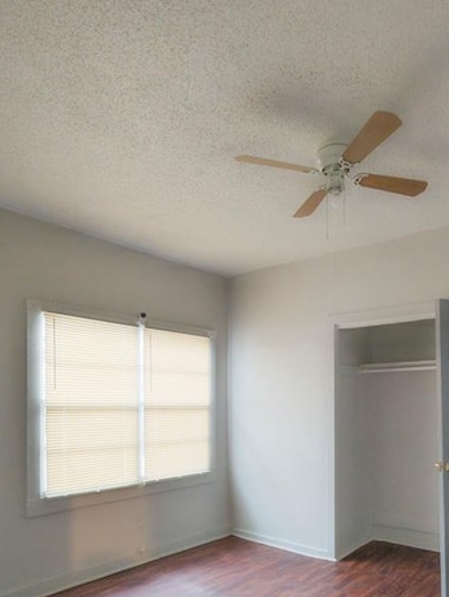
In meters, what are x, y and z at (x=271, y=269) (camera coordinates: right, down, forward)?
(0.54, -0.24, 4.56)

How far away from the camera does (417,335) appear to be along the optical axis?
13.4 feet

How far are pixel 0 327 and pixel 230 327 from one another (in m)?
2.23

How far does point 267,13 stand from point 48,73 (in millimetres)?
997

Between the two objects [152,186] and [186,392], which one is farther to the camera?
[186,392]

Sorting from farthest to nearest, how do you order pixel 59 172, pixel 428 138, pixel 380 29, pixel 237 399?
pixel 237 399 > pixel 59 172 > pixel 428 138 > pixel 380 29

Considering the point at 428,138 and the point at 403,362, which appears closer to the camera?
the point at 428,138

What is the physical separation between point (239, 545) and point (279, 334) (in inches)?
87.1

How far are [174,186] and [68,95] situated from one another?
886 mm

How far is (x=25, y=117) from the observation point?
8.25 feet

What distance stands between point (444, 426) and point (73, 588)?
3.12m

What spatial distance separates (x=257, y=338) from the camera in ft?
14.9

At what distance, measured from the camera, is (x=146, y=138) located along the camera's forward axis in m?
2.60

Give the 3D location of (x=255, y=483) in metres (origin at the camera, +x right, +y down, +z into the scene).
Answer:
(0.34, 1.98, 4.19)

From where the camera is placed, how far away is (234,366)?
4705mm

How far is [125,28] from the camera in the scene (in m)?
1.93

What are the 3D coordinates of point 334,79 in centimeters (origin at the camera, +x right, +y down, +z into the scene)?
(51, -92, 204)

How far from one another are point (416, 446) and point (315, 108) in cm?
318

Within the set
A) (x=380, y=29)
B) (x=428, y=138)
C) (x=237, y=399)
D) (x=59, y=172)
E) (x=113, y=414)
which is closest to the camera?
(x=380, y=29)

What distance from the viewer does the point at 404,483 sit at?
12.5 ft

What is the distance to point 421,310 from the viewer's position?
3.32 meters

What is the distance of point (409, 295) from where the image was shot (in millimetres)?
3448

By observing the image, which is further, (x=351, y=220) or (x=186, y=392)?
(x=186, y=392)
